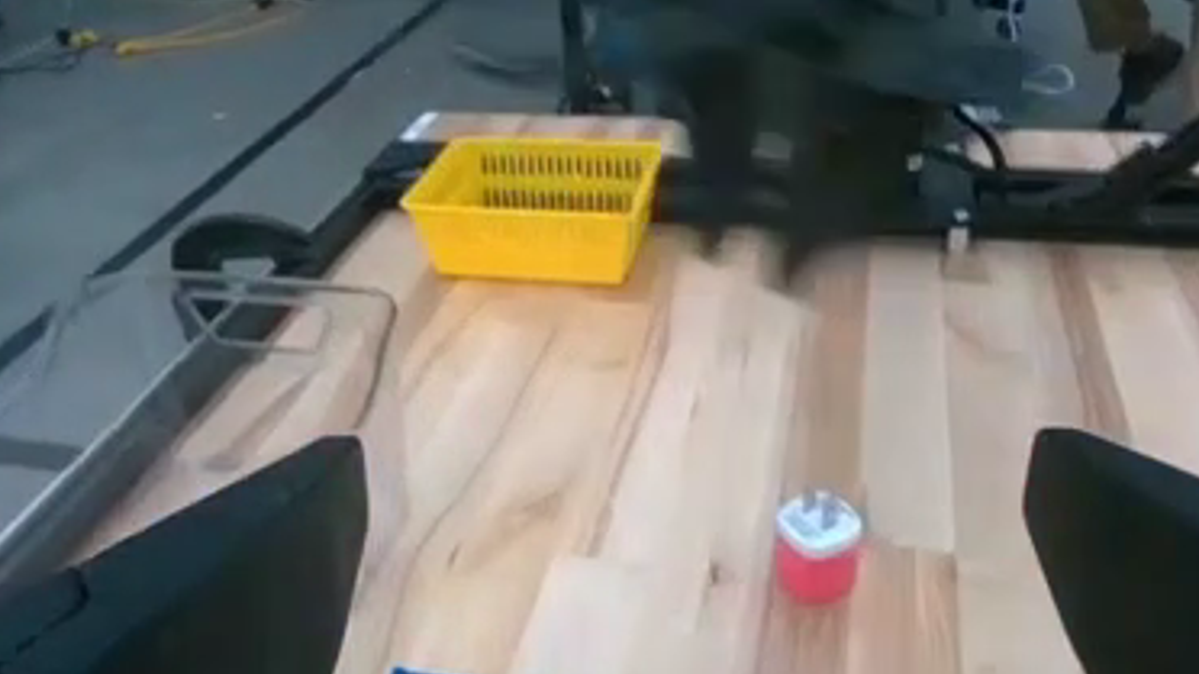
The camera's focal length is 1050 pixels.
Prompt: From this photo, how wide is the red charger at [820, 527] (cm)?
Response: 3.3 cm

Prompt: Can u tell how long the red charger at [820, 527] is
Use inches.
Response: 1.8 in

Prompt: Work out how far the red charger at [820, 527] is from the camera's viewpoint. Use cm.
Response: 42.9 cm

